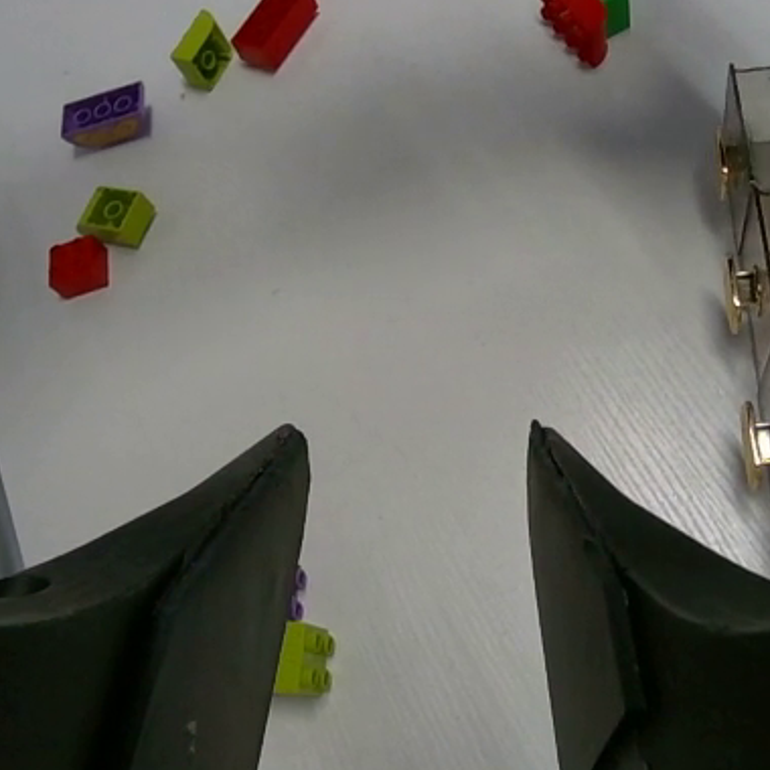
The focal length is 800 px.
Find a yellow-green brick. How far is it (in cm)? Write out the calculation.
Pixel: (302, 673)
Endpoints: (301, 694), (309, 624)
Span in pixels = √((309 - 301)² + (694 - 624)²) = 70 px
Physical span ≈ 3.1 cm
Distance = focal length · physical span / span in pixels = 800 · 3.1 / 70 = 35.4 cm
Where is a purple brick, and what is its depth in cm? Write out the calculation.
Pixel: (106, 120)
Endpoints: (62, 132), (146, 107)
Span in pixels = √((146 - 62)² + (132 - 107)²) = 88 px
Physical span ≈ 6.6 cm
Distance = focal length · physical span / span in pixels = 800 · 6.6 / 88 = 60.0 cm
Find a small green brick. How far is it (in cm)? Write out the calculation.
Pixel: (118, 213)
Endpoints: (90, 203), (146, 231)
Span in pixels = √((146 - 90)² + (231 - 203)²) = 63 px
Physical span ≈ 4.4 cm
Distance = focal length · physical span / span in pixels = 800 · 4.4 / 63 = 55.9 cm
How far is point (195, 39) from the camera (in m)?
0.563
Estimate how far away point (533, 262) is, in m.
0.464
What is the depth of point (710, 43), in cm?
50.3
